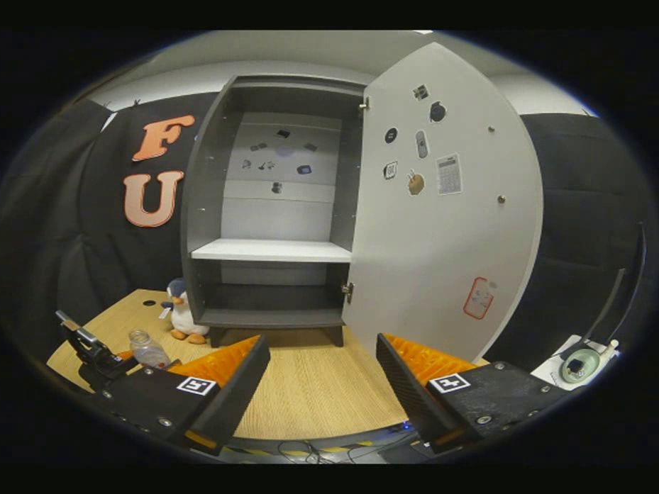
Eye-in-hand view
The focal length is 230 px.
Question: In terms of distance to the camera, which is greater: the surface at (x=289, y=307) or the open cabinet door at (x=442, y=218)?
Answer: The surface at (x=289, y=307)

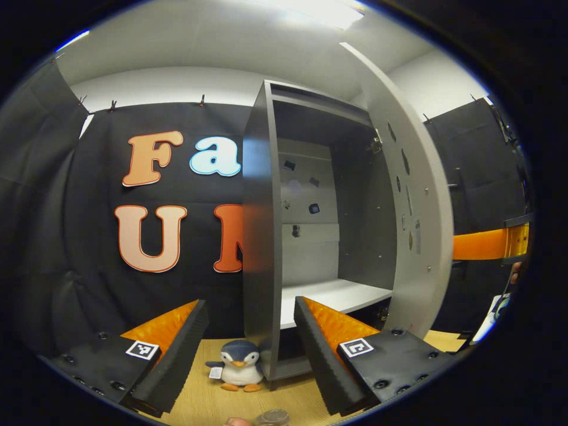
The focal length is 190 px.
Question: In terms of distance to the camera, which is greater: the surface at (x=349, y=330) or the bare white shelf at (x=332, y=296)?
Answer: The bare white shelf at (x=332, y=296)

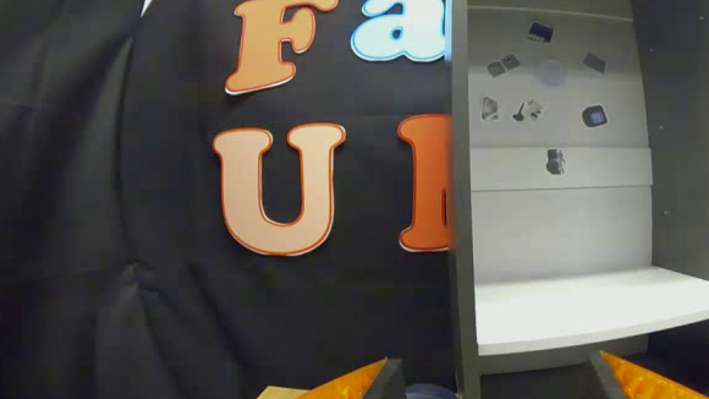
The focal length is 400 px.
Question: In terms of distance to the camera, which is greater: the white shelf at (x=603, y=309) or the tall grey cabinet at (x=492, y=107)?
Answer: The tall grey cabinet

